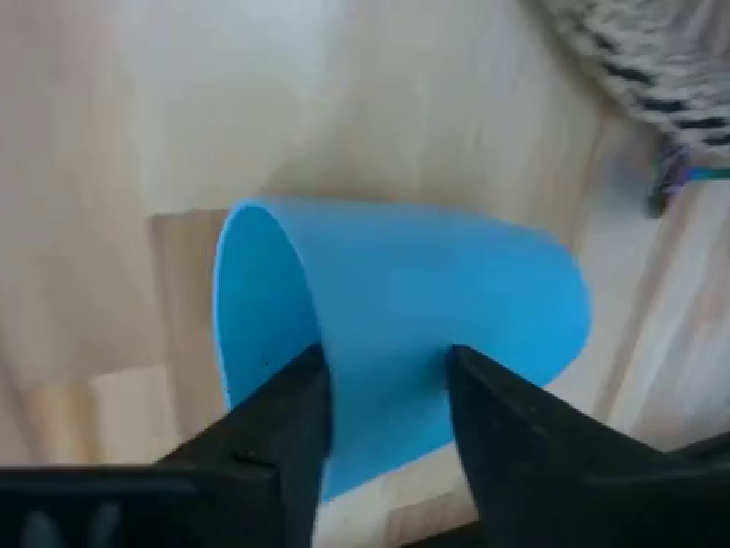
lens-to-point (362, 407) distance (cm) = 9.6
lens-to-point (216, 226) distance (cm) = 15.1
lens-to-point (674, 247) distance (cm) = 24.7
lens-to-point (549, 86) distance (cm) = 17.5
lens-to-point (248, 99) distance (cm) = 13.8
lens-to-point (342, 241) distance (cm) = 10.6
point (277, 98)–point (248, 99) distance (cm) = 0.8
